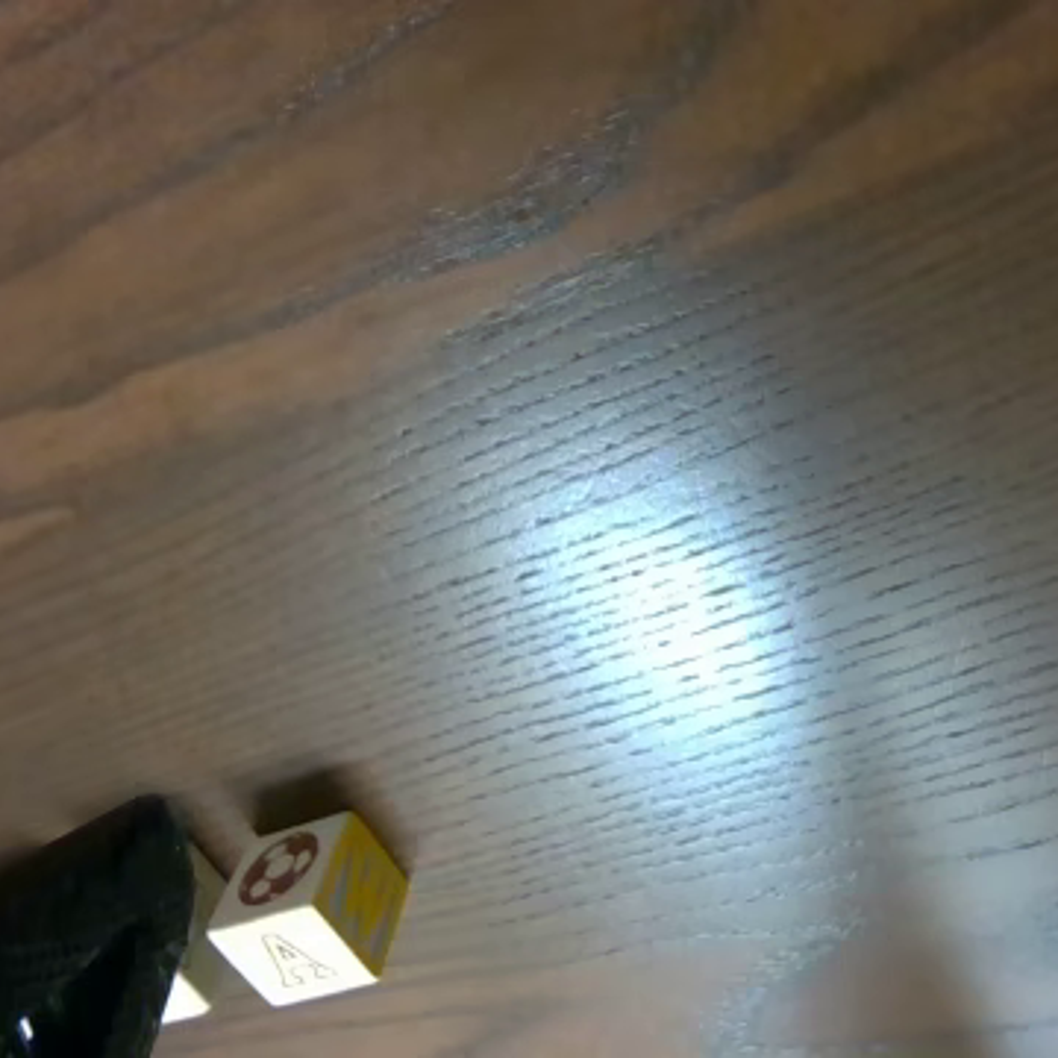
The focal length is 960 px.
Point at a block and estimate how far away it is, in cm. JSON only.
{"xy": [304, 927], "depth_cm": 21.6}
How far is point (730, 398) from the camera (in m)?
0.181
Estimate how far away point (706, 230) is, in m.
0.167
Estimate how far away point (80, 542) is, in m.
0.205
